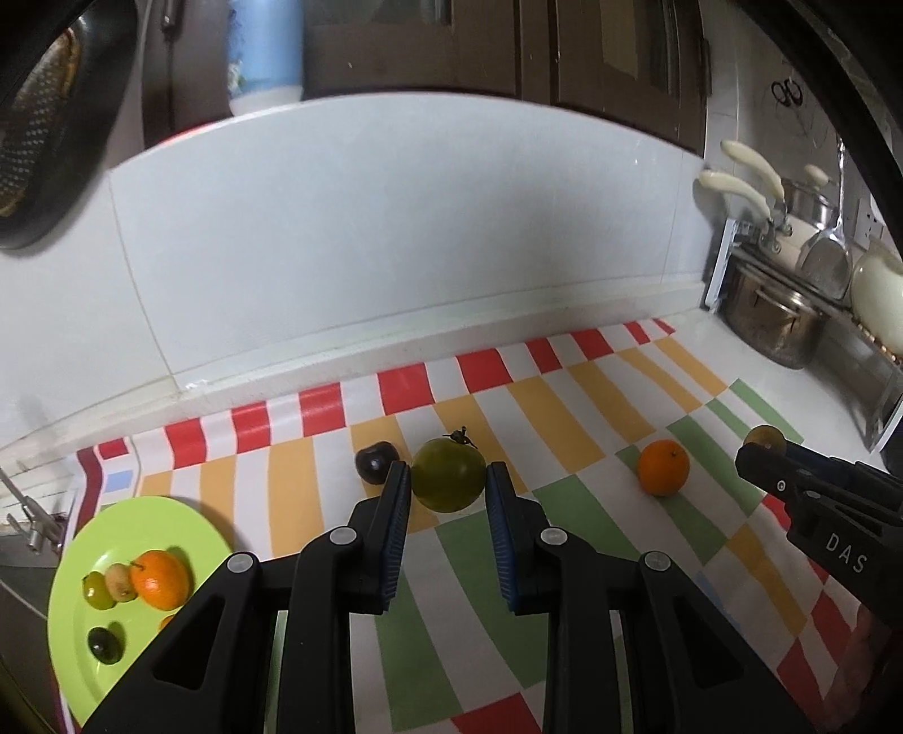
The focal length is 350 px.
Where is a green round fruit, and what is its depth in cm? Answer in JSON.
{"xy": [446, 467], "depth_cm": 11.7}
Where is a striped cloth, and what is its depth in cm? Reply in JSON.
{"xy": [569, 409], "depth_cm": 28.8}
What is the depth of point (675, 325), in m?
0.404
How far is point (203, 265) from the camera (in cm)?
20.1
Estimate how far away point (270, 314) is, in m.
0.249
